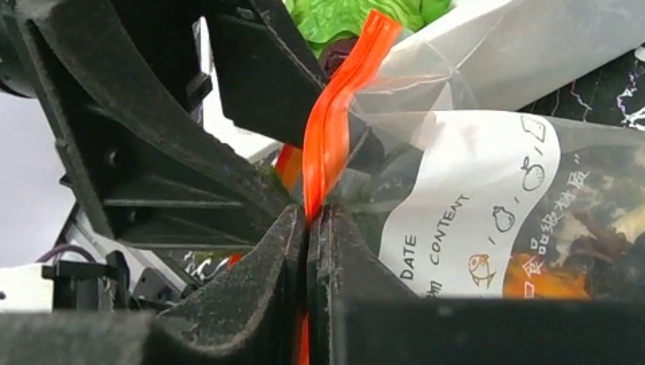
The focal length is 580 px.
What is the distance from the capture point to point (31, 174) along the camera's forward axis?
2.484 ft

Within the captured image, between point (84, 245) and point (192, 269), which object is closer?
point (192, 269)

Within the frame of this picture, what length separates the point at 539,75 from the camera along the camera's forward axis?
0.367 meters

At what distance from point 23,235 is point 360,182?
0.748 meters

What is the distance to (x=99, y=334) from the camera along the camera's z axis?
3.3 cm

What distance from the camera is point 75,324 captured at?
0.110 feet

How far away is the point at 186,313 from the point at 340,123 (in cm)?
7.6

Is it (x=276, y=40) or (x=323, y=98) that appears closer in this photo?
(x=323, y=98)

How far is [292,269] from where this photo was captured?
11.1cm

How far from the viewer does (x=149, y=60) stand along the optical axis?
20.6 cm

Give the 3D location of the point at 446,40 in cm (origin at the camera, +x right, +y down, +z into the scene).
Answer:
(6.7, -7.6, 30.6)

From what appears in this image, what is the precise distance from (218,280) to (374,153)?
0.072 meters

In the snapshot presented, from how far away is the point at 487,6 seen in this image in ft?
0.938

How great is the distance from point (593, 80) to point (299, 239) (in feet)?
1.115

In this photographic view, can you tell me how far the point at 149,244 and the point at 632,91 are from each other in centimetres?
32.0

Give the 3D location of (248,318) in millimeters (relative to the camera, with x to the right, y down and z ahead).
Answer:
(-9, 17, 76)

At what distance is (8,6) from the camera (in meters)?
0.165

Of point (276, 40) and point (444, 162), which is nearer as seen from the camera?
point (444, 162)

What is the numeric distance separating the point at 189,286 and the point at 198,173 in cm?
44.5

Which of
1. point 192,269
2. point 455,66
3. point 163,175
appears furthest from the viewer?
point 192,269

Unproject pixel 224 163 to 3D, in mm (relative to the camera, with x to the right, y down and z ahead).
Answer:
(-32, -6, 190)

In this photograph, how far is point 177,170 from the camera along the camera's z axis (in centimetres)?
19.6

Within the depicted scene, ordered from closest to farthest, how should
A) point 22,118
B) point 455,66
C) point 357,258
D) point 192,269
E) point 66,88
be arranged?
point 357,258 → point 66,88 → point 455,66 → point 192,269 → point 22,118
